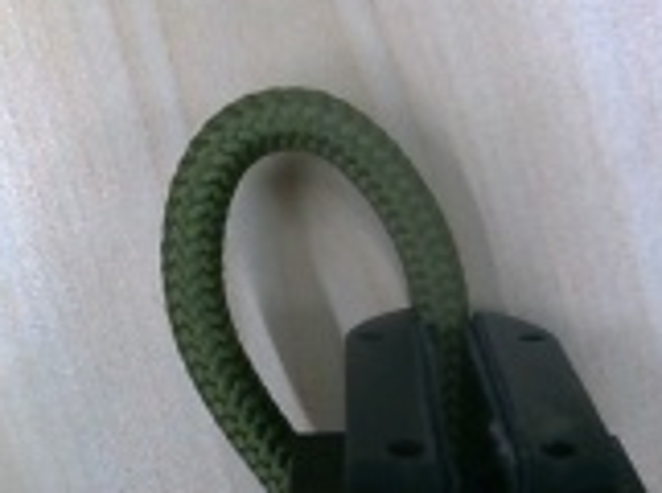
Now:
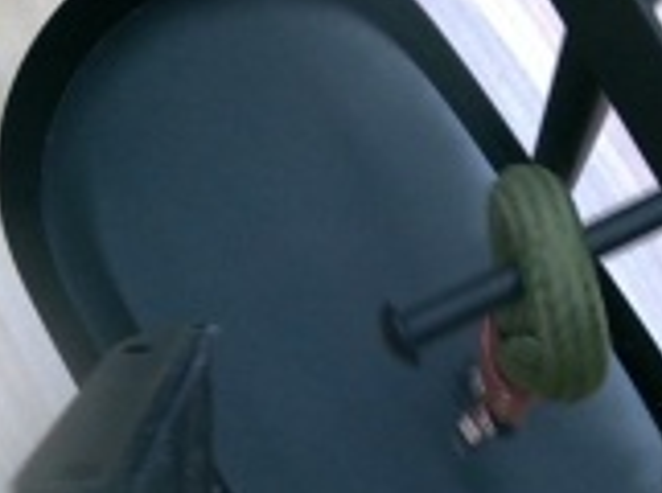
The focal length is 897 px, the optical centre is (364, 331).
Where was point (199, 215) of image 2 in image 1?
out of view
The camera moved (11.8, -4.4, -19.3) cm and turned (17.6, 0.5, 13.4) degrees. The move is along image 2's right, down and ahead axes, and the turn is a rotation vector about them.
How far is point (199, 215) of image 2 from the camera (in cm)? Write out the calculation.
Same point in image 1: out of view, so can't triangulate
Depth: about 30.4 cm
